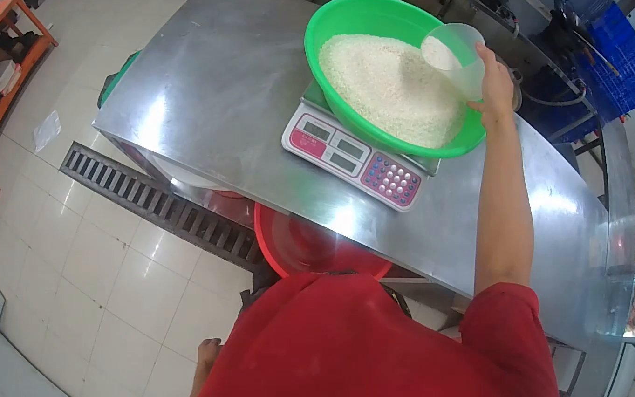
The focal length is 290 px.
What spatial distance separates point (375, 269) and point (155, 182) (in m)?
1.210

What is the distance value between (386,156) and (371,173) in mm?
50

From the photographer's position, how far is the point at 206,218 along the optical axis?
1400mm

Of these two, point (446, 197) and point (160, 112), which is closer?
point (160, 112)

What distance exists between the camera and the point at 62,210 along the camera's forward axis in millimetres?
1243

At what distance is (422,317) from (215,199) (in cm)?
122.0

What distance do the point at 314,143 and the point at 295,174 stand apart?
0.087m

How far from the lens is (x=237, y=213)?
134.3cm

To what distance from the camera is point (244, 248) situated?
1.408 m

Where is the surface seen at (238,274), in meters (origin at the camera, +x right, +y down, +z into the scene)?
(-0.385, 0.370, 1.331)

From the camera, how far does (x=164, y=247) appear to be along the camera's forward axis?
4.325 ft

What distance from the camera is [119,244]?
1269 mm

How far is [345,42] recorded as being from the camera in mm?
510

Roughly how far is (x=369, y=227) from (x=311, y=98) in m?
0.309

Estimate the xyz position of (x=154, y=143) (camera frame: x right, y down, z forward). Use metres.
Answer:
(-0.388, -0.142, 0.603)

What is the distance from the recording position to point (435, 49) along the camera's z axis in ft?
1.450

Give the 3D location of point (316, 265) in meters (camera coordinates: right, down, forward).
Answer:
(-0.002, 0.265, 1.124)

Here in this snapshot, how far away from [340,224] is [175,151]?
41.8cm

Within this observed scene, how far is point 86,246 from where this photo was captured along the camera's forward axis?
1242 mm
